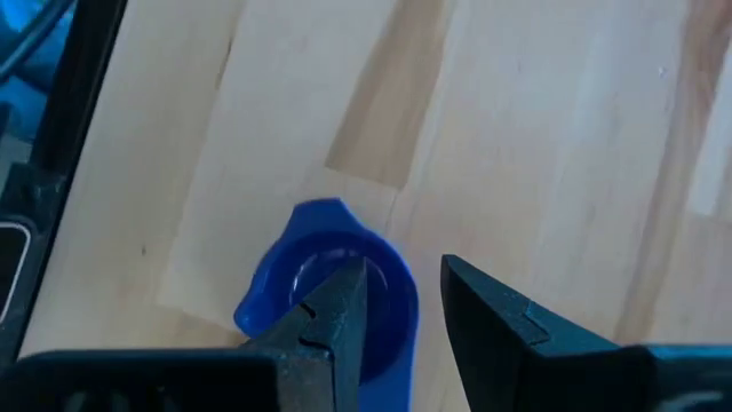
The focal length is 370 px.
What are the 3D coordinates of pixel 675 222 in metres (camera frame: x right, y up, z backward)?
(0.105, -0.005, -0.127)

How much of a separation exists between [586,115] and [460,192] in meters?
0.05

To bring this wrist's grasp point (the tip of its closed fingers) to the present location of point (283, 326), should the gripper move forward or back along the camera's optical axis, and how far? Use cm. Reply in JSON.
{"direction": "back", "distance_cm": 4.5}

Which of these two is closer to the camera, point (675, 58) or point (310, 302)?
point (310, 302)

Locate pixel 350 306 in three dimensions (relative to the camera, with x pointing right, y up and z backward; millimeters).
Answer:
(-4, -19, -73)

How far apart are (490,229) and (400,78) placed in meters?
0.07

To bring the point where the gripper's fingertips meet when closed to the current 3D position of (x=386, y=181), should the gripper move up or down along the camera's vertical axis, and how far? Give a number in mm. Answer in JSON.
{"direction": "up", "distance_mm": 28}

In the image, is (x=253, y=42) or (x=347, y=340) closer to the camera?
(x=347, y=340)

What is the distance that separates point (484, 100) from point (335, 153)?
0.06 metres

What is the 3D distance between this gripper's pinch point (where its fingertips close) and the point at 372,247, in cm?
1.6

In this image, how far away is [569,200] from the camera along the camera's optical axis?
0.13 meters

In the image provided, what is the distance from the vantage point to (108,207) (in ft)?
0.50

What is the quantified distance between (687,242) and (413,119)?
0.10 meters

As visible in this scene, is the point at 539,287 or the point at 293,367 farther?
the point at 539,287

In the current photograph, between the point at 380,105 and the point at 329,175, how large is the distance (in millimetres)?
33

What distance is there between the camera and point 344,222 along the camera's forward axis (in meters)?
0.12

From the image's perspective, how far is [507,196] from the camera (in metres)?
0.13

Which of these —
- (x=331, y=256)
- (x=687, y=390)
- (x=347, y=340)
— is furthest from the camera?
(x=331, y=256)

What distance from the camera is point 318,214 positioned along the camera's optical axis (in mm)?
120

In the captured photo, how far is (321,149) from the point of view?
14.3 cm

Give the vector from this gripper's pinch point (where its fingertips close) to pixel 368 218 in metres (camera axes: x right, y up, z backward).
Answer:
(-0.012, 0.015, -0.030)

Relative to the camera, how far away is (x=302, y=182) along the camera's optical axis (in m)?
0.14

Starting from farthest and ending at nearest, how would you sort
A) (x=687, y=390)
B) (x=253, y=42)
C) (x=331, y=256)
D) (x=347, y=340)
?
1. (x=253, y=42)
2. (x=331, y=256)
3. (x=347, y=340)
4. (x=687, y=390)

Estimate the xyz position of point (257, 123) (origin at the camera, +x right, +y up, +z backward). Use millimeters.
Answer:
(-45, 33, -146)

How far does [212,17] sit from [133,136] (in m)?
0.06

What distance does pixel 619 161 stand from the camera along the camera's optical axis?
13.1 cm

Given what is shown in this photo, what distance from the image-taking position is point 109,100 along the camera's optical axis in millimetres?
153
